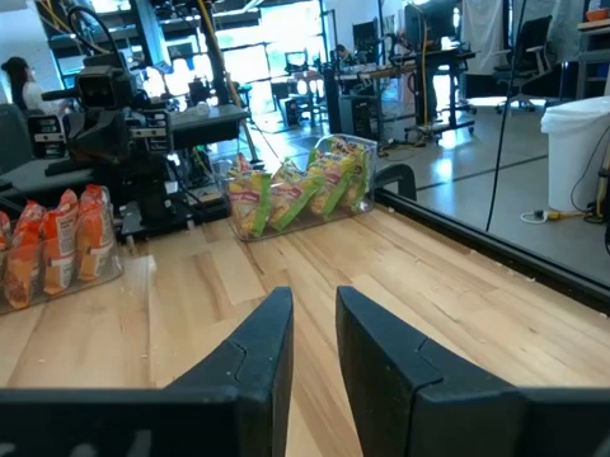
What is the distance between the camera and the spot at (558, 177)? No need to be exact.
approximately 106 inches
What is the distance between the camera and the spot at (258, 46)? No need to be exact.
approximately 185 inches
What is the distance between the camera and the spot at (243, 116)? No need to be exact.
approximately 43 inches
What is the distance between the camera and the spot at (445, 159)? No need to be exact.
approximately 166 inches
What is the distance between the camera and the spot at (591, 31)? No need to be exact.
approximately 157 inches
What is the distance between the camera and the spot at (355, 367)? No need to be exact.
approximately 3 inches
